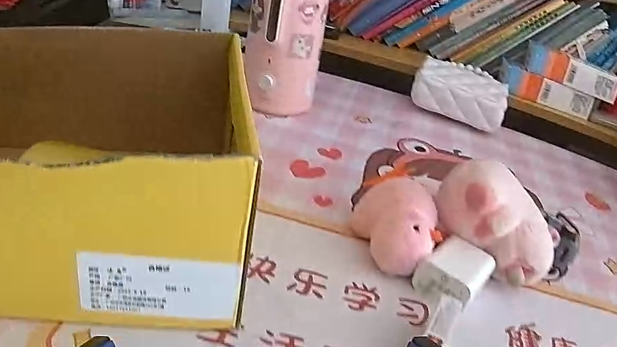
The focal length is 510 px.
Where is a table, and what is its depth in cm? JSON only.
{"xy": [583, 314], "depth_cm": 34.2}
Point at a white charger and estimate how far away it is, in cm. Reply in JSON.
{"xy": [452, 273], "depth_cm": 32.4}
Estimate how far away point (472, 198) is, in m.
0.34
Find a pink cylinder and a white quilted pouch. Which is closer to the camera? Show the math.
Pink cylinder: pixel (287, 37), depth ≈ 49.9 cm
White quilted pouch: pixel (462, 93), depth ≈ 58.0 cm
Depths: 49.9 < 58.0
Answer: pink cylinder
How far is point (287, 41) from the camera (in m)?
0.50
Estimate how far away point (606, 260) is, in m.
0.41
